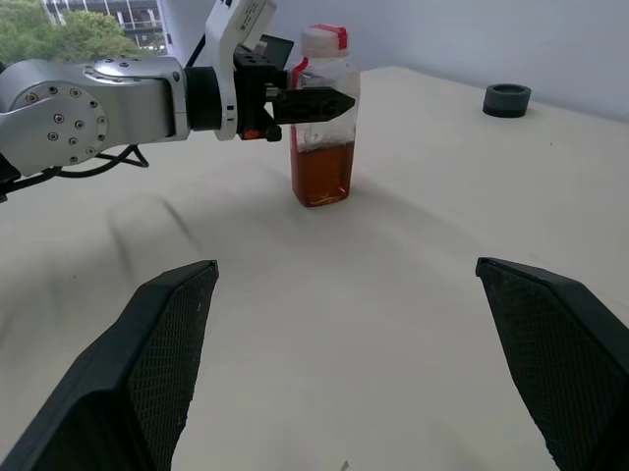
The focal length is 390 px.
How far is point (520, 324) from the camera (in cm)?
8.4
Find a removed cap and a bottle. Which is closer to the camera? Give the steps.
Removed cap: at (505, 98), depth ≈ 58.7 cm
Bottle: at (321, 146), depth ≈ 36.2 cm
Depths: 36.2 < 58.7
Closer to the camera: bottle
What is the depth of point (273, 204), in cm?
40.2
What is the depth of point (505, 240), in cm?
33.1
